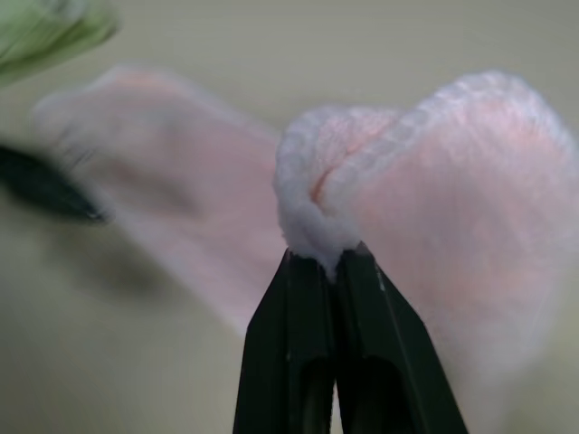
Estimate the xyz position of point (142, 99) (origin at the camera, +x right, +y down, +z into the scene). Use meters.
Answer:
(-0.121, -0.100, 0.302)

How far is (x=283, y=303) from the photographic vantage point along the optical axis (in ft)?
0.225

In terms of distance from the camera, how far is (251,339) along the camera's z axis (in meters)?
0.064

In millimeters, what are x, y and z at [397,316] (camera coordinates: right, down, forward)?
(21, 18, 65)

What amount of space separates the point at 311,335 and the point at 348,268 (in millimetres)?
16

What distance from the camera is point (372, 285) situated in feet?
0.222

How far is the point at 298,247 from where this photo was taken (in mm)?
77

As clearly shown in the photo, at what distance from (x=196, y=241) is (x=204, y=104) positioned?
0.419ft

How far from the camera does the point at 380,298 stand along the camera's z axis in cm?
6.6

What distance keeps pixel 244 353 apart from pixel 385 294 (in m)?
0.028

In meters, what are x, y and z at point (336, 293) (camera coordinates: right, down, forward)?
(0.011, 0.015, 0.072)

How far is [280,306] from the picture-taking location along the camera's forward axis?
68mm

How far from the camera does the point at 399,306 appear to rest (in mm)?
67

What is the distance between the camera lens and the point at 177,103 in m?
0.291

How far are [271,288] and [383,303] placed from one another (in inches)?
0.85

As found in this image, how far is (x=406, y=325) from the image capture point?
6.4 centimetres

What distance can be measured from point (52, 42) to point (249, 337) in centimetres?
42.6
